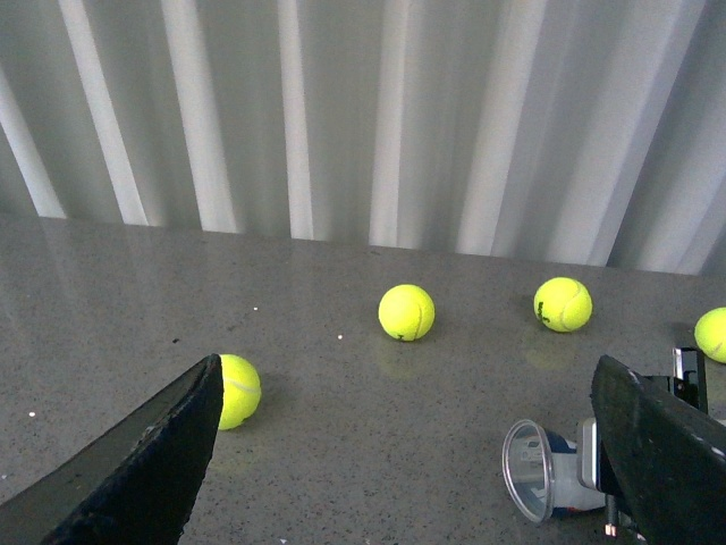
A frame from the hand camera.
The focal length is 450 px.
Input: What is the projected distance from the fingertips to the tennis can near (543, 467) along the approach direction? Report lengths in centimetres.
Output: 14.0 centimetres.
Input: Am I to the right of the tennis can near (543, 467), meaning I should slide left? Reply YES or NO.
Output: NO.
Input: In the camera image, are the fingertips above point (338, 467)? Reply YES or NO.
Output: YES.
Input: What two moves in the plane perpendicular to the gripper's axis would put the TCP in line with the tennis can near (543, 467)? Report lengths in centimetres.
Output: 12.5 centimetres to the right and 21.7 centimetres down.
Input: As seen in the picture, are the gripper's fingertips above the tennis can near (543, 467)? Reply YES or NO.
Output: YES.
